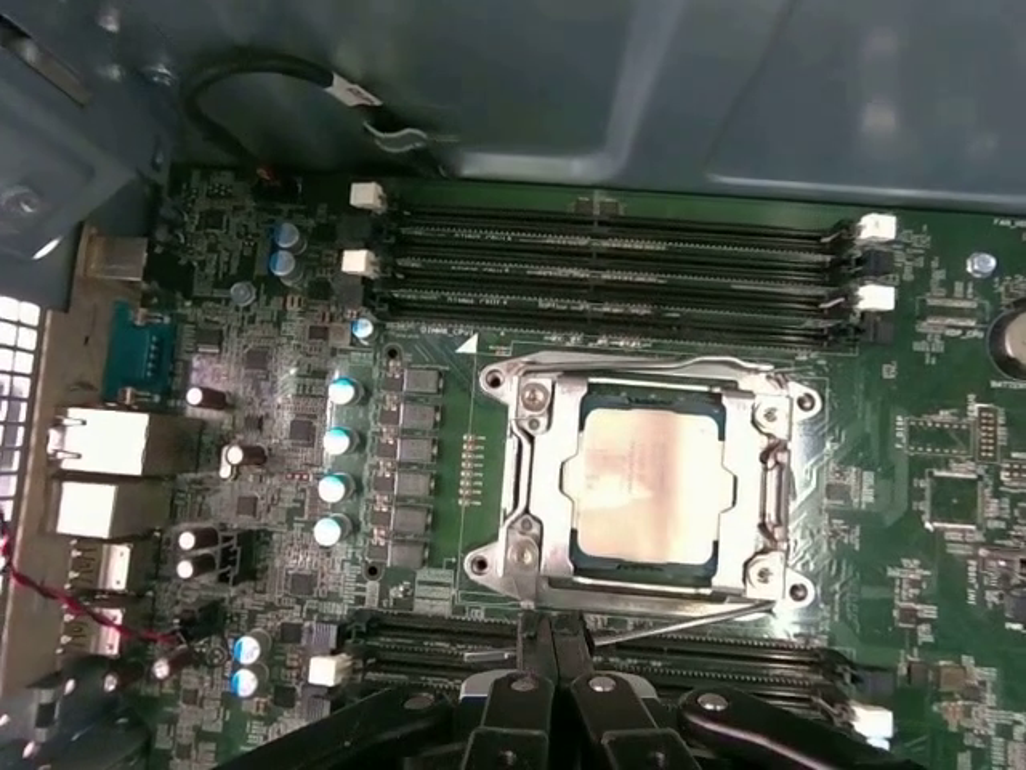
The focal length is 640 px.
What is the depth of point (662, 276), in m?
0.196
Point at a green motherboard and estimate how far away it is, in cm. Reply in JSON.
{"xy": [945, 482], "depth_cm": 18.8}
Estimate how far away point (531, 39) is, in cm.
13.7
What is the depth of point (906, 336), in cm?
19.2
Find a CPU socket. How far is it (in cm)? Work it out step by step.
Pixel: (528, 530)
Opposite edges: (504, 478), (789, 490)
Apparent size = sqrt((789 - 504)^2 + (490 - 478)^2) = 285 px
Real size ≈ 8.3 cm
Depth = focal length * real size / apparent size = 640 * 8.3 / 285 = 18.6 cm
